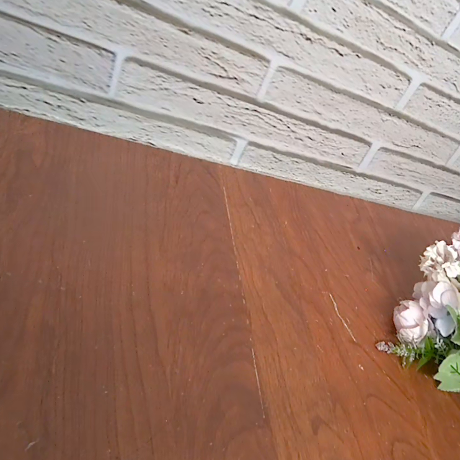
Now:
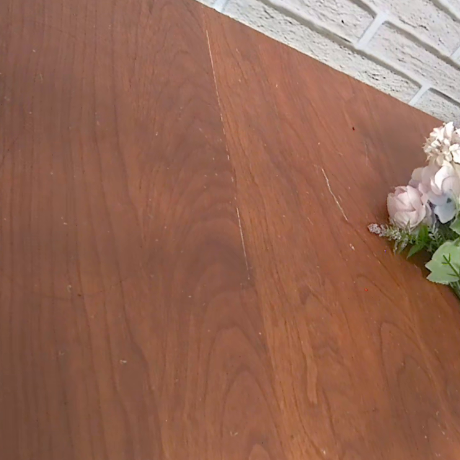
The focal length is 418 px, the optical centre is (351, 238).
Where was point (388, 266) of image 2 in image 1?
[398, 381]
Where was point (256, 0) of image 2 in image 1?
[266, 150]
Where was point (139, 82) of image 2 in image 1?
[167, 248]
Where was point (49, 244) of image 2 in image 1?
[93, 414]
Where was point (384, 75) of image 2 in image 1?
[385, 189]
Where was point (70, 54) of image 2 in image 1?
[112, 236]
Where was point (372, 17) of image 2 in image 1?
[368, 146]
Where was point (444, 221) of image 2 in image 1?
[446, 335]
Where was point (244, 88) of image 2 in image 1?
[257, 232]
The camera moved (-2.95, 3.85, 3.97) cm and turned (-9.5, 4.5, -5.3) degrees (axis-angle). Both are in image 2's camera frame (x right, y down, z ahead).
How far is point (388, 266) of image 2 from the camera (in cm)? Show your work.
Match in image 1: (398, 381)
Lens distortion: small, but non-square pixels can throw off triangulation
Estimated depth ≈ 37.1 cm
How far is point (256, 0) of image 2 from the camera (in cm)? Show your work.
Match in image 1: (266, 150)
Lens distortion: small, but non-square pixels can throw off triangulation
Estimated depth ≈ 42.8 cm
